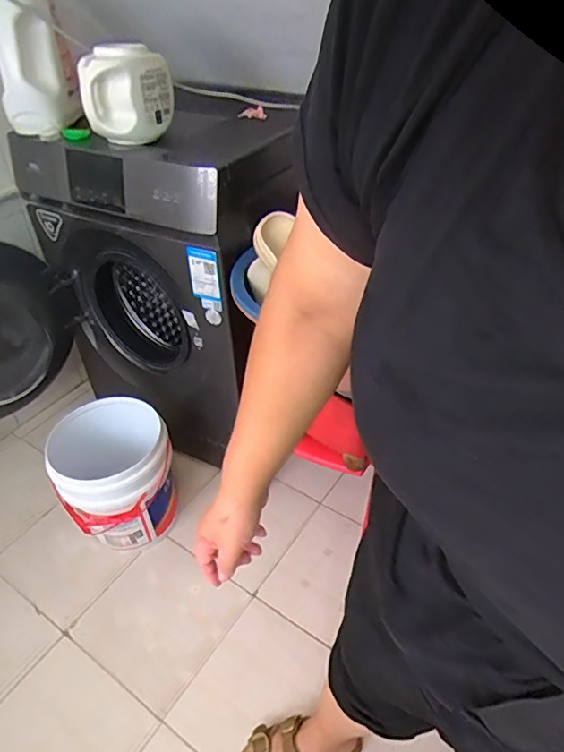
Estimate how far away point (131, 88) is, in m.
0.933
